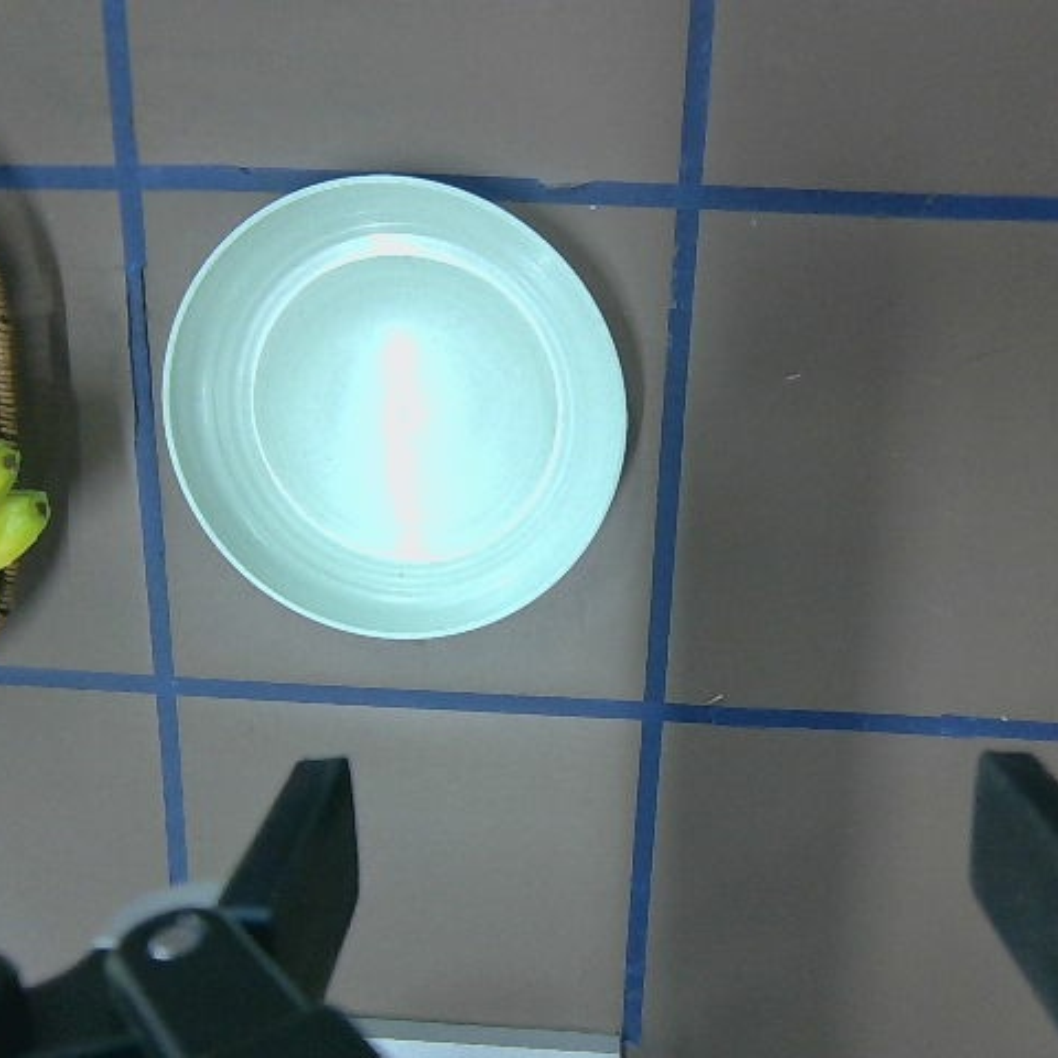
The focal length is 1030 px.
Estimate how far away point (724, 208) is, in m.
0.431
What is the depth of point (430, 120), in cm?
42.6
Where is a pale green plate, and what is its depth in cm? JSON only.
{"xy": [397, 384], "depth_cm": 45.0}
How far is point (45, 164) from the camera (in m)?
0.437
